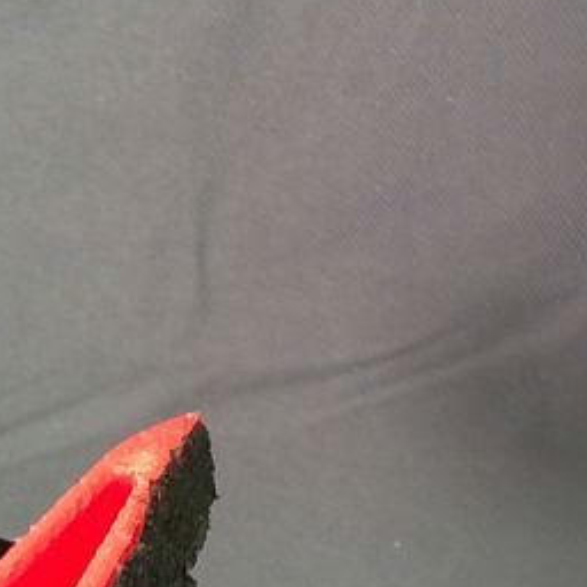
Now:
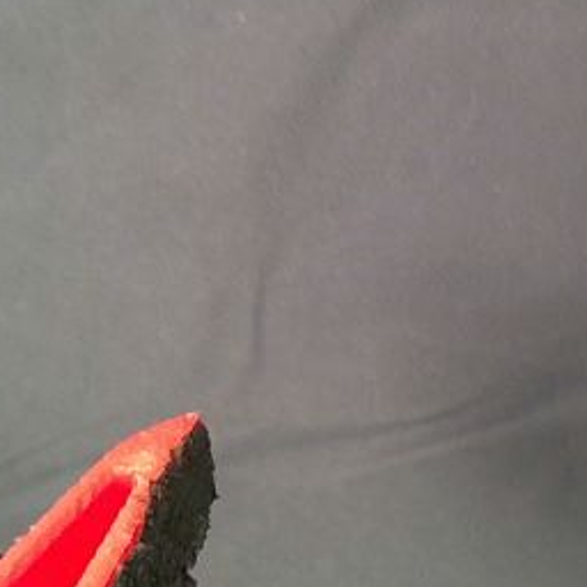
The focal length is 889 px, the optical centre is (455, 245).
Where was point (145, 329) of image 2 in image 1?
[81, 272]
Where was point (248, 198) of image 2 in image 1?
[181, 124]
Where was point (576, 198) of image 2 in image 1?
[537, 106]
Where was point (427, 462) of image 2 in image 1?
[392, 401]
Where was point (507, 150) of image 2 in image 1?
[460, 56]
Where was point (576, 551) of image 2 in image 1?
[555, 488]
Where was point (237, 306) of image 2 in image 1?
[178, 243]
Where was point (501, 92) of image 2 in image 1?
out of view
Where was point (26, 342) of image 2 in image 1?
out of view
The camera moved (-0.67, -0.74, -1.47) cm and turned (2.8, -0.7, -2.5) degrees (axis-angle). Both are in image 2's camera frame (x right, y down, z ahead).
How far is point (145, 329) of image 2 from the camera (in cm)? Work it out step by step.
In image 1: (81, 272)
Lens distortion: small
With the camera's turn undone = (81, 272) rotated by (-2.8, 0.7, 2.5) degrees = (91, 299)
Disparity in x = 91 − 145 = -54 px
Pixels from centre = 91 − 455 = -364 px
Depth = (focal length × move right − pixels from centre × move ahead) / disparity = (889 × (-0.67) − (-364) × (-1.47)) / (-54) = (-595.63 − 535.08) / (-54) = -1130.71 / (-54) = 20.9 cm
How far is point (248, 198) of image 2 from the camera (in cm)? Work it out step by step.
In image 1: (181, 124)
Lens distortion: small
With the camera's turn undone = (181, 124) rotated by (-2.8, 0.7, 2.5) degrees = (199, 157)
Disparity in x = 199 − 248 = -49 px
Pixels from centre = 199 − 455 = -256 px
Depth = (focal length × move right − pixels from centre × move ahead) / disparity = (889 × (-0.67) − (-256) × (-1.47)) / (-49) = (-595.63 − 376.32) / (-49) = -971.95 / (-49) = 19.8 cm
